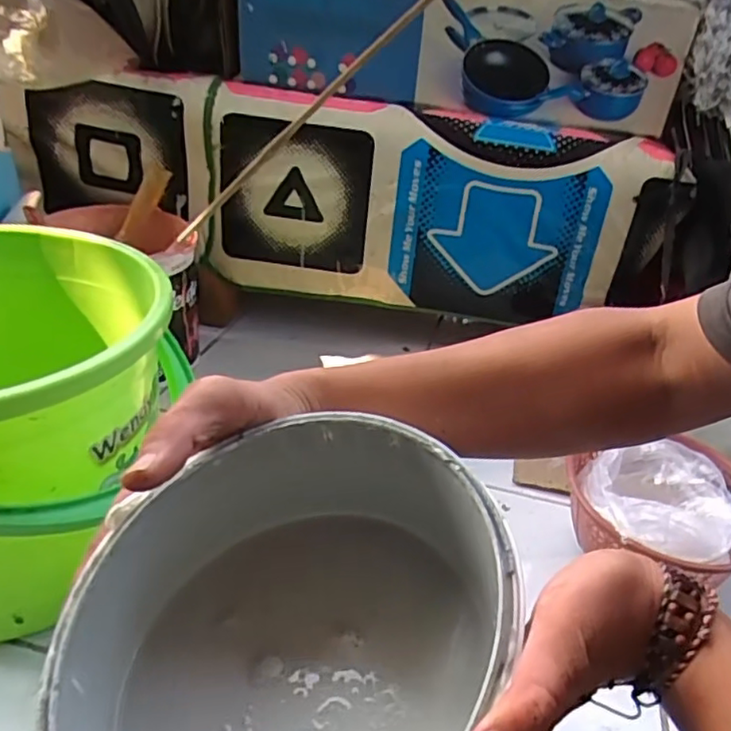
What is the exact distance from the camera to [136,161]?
835mm

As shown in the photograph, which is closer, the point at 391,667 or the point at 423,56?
the point at 391,667

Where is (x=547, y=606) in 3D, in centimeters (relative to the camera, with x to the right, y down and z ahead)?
(7.0, 9.2, 23.2)

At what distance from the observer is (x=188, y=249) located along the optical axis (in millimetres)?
772

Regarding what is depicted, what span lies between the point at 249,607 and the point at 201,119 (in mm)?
660

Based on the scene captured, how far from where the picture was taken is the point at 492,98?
2.604ft

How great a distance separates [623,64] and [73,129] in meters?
0.725

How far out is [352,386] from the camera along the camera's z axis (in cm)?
34.3

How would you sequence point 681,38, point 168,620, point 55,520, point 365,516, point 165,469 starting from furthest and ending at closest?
point 681,38
point 55,520
point 365,516
point 168,620
point 165,469

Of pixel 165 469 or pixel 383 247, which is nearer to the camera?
pixel 165 469

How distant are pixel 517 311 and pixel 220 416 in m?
0.669

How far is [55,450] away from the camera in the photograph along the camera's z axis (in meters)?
0.448

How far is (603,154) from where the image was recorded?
77.4cm

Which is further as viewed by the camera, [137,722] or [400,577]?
[400,577]

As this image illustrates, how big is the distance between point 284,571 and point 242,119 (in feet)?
2.067

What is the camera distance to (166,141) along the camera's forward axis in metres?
0.821

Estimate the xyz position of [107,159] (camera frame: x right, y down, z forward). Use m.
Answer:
(-0.330, -0.269, 0.837)

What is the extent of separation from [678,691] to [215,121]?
78.1 cm

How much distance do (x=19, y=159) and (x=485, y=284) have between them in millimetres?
635

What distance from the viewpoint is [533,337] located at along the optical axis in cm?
34.6

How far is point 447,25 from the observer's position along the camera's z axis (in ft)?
2.509

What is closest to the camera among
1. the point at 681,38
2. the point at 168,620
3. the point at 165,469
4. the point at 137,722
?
the point at 165,469

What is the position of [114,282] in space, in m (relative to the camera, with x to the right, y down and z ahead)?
(-0.226, -0.077, 0.593)
